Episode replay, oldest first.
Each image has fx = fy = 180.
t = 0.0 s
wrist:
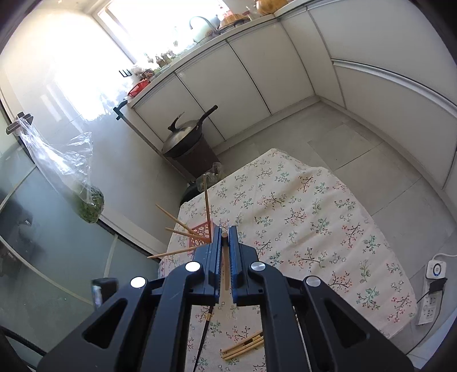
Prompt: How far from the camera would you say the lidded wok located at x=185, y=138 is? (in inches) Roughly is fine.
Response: About 38 inches

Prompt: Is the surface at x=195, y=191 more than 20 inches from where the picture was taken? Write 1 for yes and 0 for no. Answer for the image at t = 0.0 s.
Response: 1

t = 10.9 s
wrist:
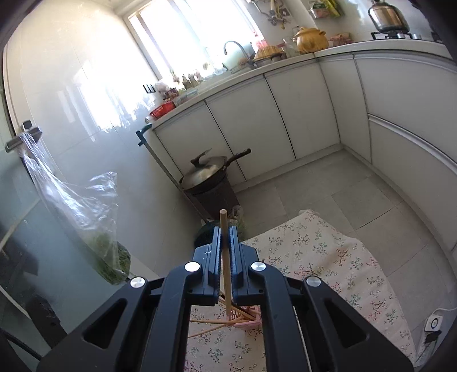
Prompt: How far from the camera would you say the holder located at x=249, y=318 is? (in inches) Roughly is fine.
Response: About 13 inches

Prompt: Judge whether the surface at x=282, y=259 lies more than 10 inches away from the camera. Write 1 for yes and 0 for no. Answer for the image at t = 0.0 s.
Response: 1

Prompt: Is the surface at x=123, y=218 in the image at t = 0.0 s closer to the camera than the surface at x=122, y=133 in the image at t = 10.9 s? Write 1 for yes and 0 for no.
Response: 1

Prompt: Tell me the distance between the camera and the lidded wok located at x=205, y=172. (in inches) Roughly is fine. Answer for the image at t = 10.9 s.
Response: About 38 inches

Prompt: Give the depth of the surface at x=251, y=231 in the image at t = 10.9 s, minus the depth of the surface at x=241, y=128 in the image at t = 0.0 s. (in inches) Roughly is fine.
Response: -10 inches

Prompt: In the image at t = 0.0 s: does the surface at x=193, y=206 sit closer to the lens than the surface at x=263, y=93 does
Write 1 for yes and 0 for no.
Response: 1

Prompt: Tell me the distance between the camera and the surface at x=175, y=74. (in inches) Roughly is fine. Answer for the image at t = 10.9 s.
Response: About 55 inches

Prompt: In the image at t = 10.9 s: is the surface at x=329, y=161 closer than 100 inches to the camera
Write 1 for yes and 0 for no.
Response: 1

